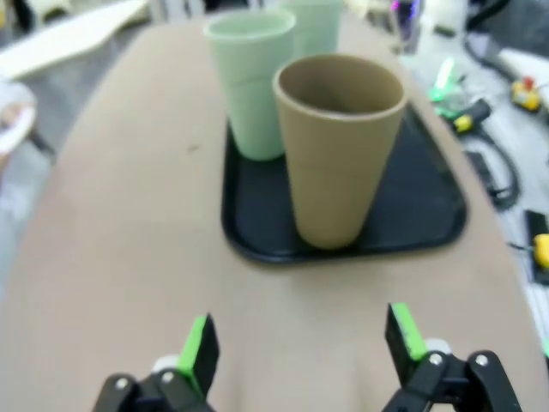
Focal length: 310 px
- Depth comparison between the surface at 259,93 and the surface at 75,225: which is farther?
- the surface at 75,225
- I'm wondering how far the surface at 346,142 is from the surface at 259,93.
- 13.9 centimeters
- From where this photo was taken, how far away is the surface at 155,21?
- 327.8 centimeters
- Quick one: the surface at 248,127 or the surface at 346,142, which is farther out from the camera?
- the surface at 248,127
- If you stretched a string from the surface at 245,283 straight to the surface at 75,225, how long would it be?
- 22.6 centimeters
- Can you tell how far the surface at 336,397 is from the camera?
- 21.1 centimeters
- Looking at this photo, what's the depth of the surface at 245,283?
- 27.5 centimeters
